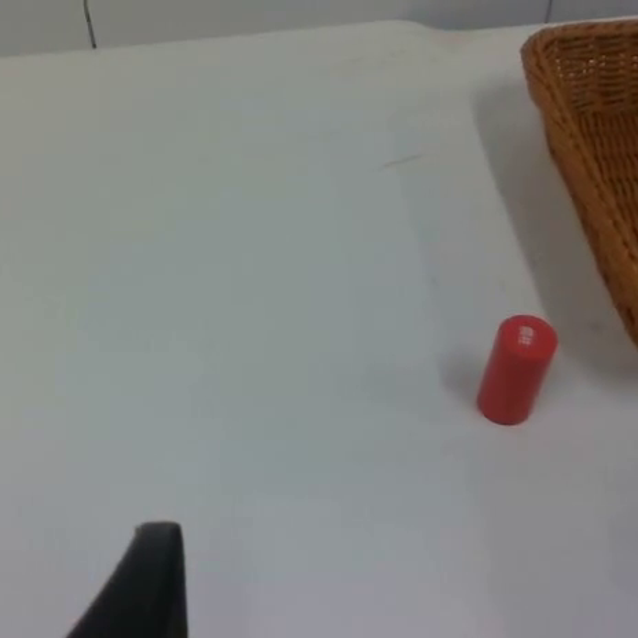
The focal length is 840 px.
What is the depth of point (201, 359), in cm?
50.7
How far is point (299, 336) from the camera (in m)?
0.515
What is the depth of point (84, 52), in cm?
75.0
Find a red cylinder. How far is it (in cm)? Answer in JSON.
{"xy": [525, 343], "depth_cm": 42.7}
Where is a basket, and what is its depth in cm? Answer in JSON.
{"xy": [580, 68], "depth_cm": 61.4}
